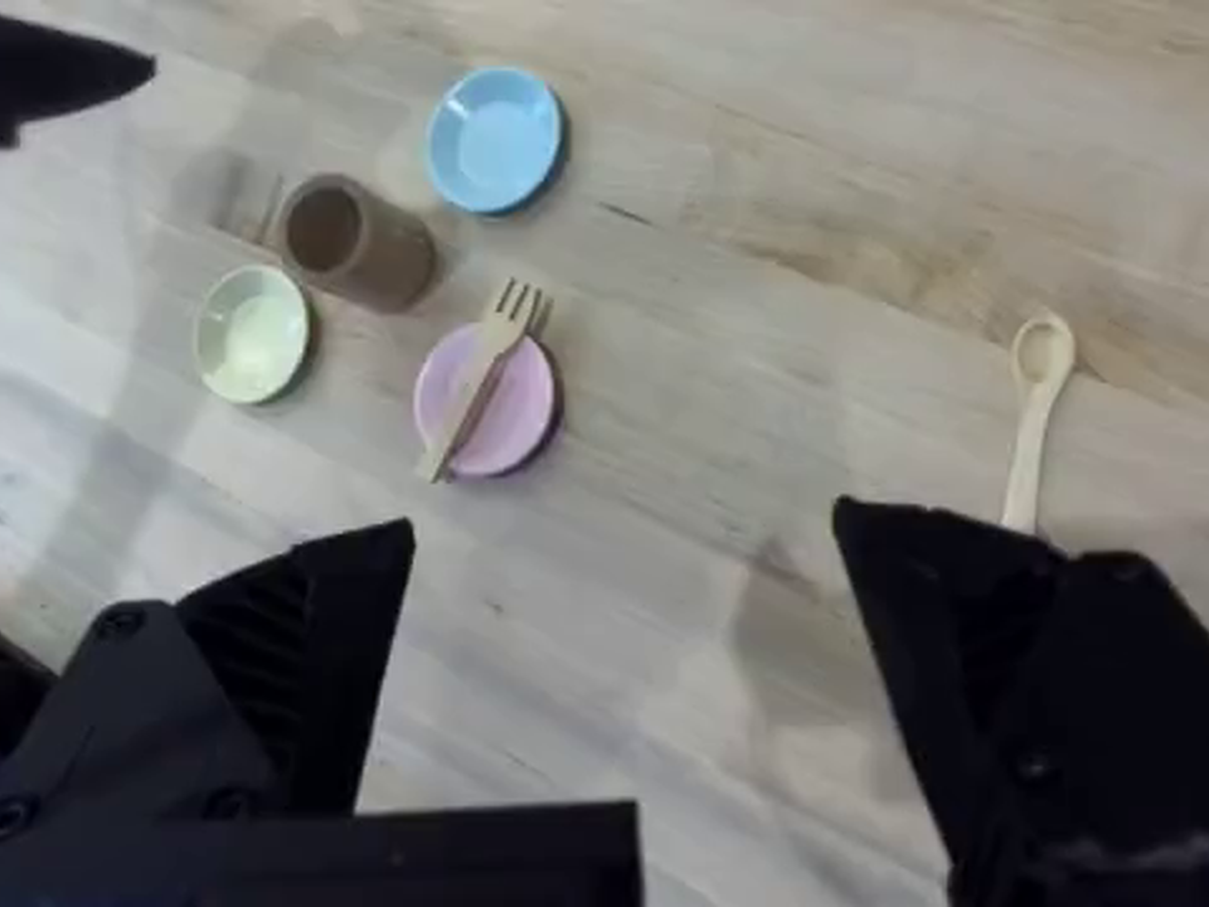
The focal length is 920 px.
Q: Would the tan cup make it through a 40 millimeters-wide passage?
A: No
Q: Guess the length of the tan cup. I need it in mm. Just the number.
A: 78
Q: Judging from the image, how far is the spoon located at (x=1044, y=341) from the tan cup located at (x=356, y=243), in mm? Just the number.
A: 336
